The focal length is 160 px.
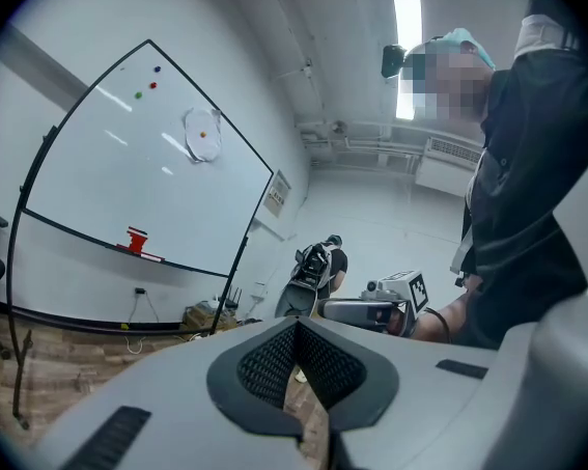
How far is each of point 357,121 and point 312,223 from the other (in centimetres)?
164.2

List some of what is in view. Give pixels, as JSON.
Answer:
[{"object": "small red magnet", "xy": [154, 85]}]

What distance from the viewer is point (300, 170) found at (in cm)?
253.7

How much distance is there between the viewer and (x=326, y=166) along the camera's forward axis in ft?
9.26

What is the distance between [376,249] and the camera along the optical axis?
2.11 metres

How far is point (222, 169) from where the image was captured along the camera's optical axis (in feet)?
2.85

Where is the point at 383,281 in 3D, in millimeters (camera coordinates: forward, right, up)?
(240, 152, -79)

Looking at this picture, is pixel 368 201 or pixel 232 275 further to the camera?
pixel 368 201

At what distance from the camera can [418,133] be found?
161.1cm

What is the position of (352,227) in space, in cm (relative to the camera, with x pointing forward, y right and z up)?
(236.1, 90.6, 11.5)

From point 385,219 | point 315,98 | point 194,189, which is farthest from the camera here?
point 385,219

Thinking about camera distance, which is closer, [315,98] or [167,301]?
[167,301]

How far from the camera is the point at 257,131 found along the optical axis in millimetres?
1549

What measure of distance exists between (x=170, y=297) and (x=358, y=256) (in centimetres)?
233.5

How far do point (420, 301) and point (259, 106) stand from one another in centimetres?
207.7

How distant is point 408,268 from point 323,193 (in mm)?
1832

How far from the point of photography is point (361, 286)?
2013mm

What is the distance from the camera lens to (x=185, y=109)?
575mm
